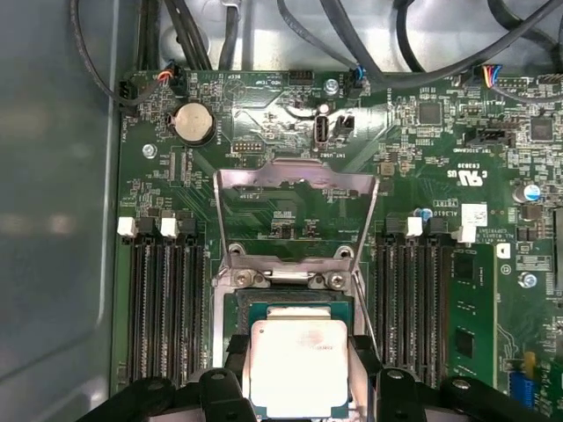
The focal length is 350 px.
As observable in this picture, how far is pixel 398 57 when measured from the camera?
0.196 meters

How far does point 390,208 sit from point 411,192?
0.046 ft

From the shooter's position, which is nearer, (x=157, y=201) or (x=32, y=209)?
(x=32, y=209)

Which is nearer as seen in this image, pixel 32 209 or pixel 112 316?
pixel 32 209

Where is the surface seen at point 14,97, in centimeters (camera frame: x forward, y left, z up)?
(11.5, 8.8, 3.9)

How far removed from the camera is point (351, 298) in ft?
0.562

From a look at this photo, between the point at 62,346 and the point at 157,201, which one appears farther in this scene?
the point at 157,201

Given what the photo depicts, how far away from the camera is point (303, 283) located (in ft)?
0.558

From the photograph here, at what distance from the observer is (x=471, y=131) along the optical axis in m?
0.175

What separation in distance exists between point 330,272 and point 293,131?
74 millimetres

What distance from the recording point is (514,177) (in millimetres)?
178

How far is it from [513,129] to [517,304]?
3.54 inches

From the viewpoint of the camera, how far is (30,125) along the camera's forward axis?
12.2cm

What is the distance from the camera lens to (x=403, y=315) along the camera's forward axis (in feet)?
0.568

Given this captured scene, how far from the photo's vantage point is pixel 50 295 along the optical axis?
0.135 meters

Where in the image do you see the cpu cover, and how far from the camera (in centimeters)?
(265, 181), 18.0 centimeters

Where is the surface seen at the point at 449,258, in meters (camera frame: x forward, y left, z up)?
(0.168, -0.082, -0.021)

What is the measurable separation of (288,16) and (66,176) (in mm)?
111
